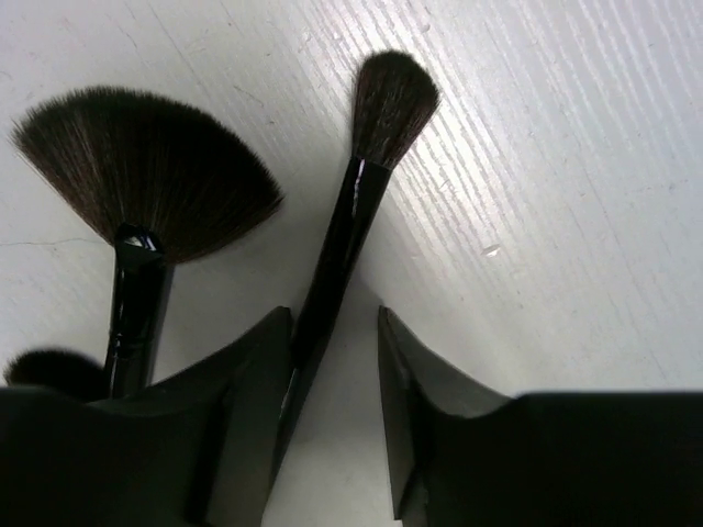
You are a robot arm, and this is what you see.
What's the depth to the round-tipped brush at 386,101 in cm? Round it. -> 12
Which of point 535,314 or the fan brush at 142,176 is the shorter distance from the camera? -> fan brush at 142,176
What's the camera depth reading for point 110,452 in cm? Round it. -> 5
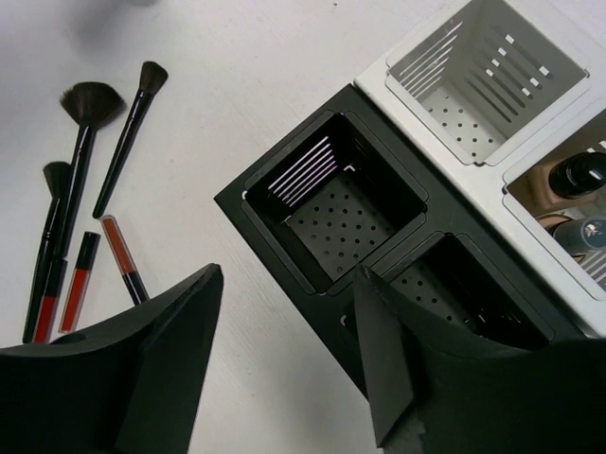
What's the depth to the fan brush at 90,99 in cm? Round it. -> 38
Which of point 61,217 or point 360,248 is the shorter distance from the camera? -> point 360,248
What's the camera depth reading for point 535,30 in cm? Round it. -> 20
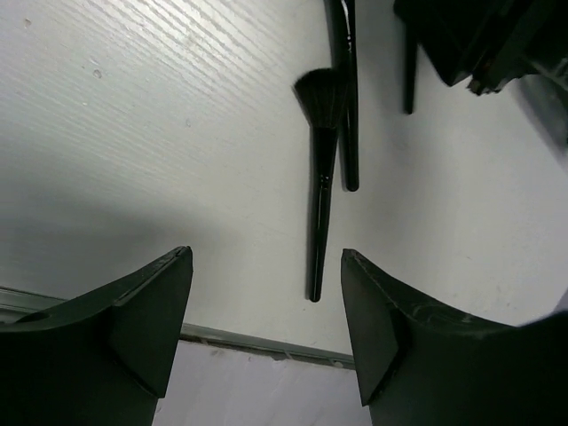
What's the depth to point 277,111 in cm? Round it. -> 24
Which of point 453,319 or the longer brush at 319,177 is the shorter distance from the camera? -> point 453,319
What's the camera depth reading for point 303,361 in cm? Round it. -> 33
